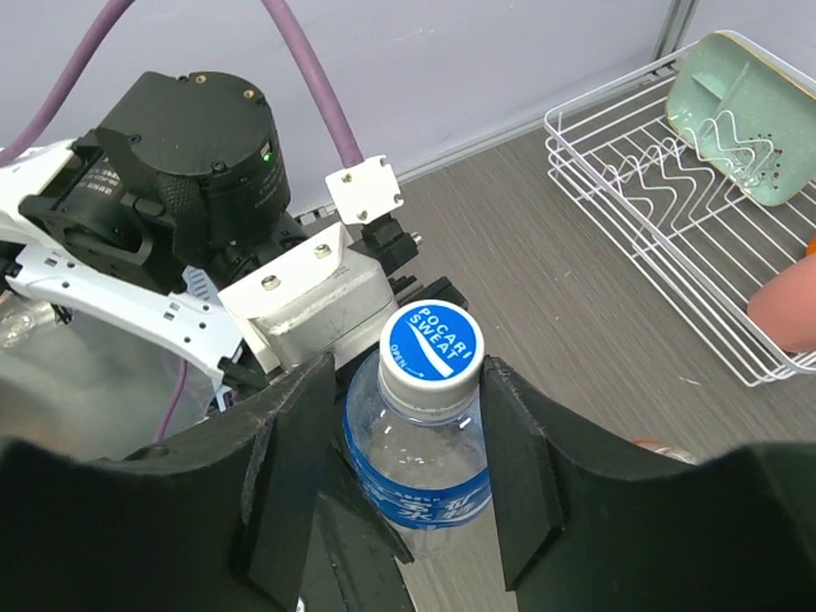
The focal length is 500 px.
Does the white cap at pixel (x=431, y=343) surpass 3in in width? no
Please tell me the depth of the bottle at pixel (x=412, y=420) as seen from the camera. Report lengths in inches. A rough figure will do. 6in
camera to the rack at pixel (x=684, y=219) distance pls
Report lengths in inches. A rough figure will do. 25in
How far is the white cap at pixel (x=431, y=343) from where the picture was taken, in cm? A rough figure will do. 14cm
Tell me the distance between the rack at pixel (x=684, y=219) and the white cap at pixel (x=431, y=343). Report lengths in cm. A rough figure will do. 63cm
